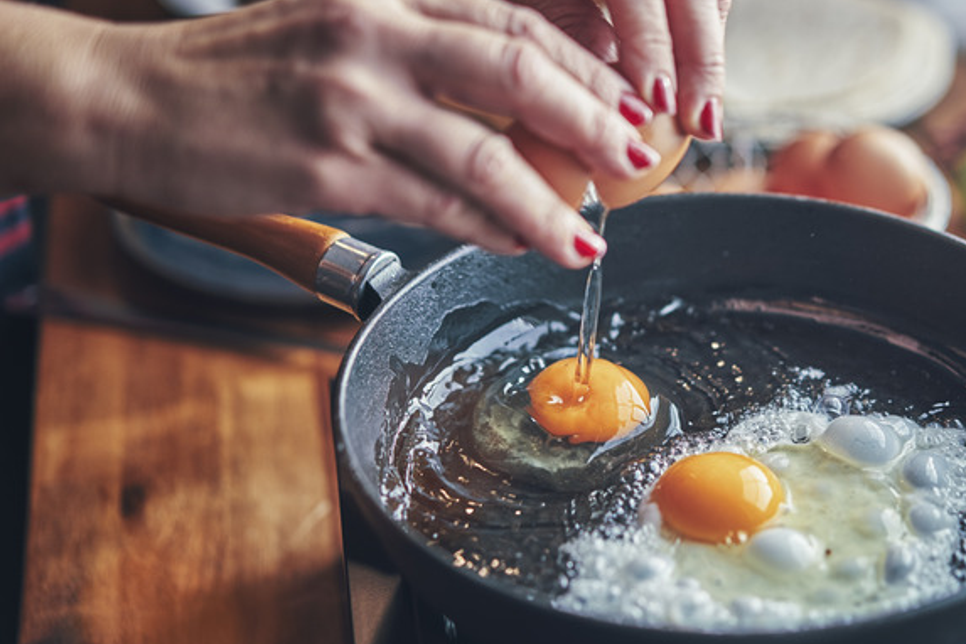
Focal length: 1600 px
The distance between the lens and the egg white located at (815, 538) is 21.2 inches.
